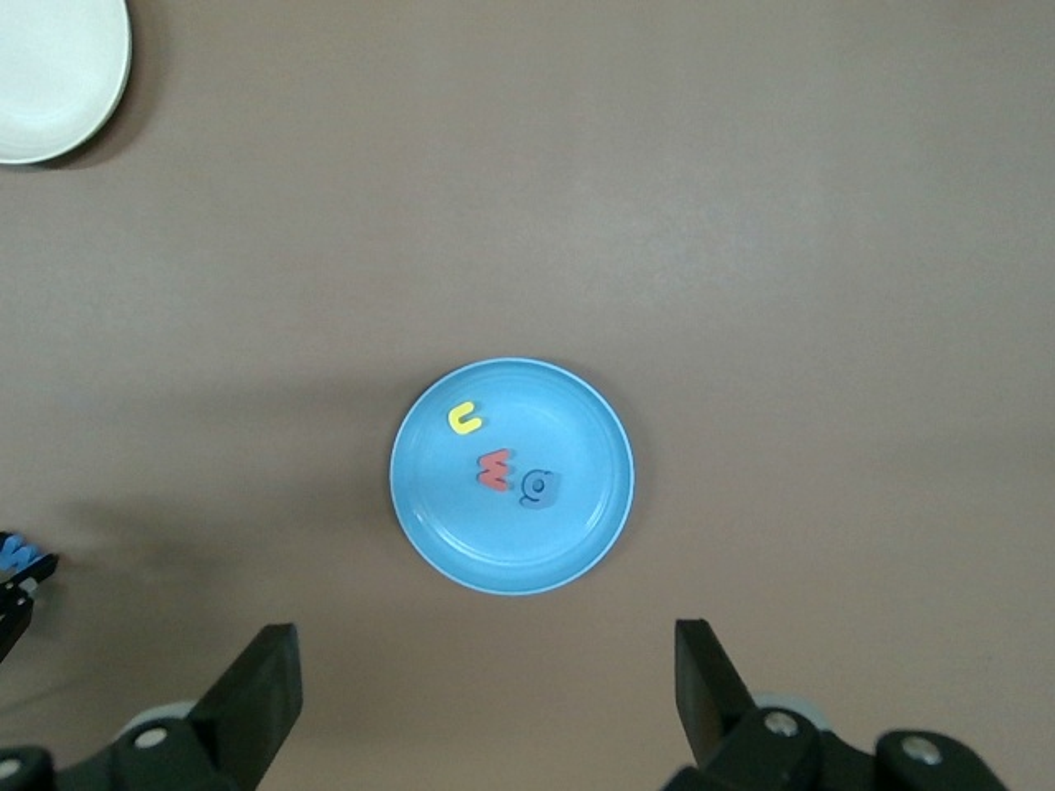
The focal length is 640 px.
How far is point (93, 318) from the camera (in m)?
0.529
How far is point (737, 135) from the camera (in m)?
0.497
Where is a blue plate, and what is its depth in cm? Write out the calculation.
Location: (511, 477)
Edge pixels: (391, 476), (633, 476)
Size in pixels = 633 - 391 = 242 px
Real size: about 19.6 cm
Distance = focal length * real size / size in pixels = 640 * 19.6 / 242 = 51.8 cm
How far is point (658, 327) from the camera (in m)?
0.519
